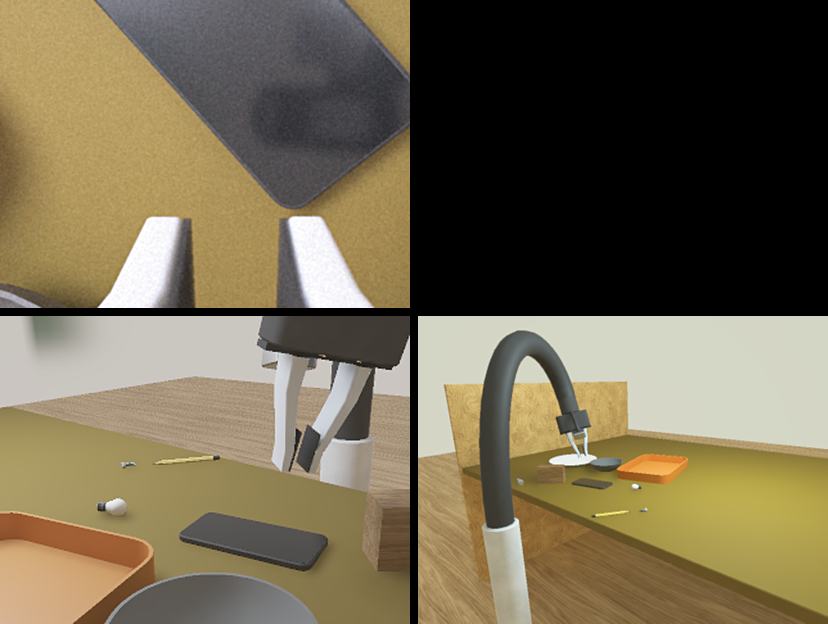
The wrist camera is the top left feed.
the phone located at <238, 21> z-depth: 6.6 in
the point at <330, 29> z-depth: 6.3 in
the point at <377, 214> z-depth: 7.1 in
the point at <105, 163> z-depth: 8.1 in
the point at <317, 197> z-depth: 7.0 in
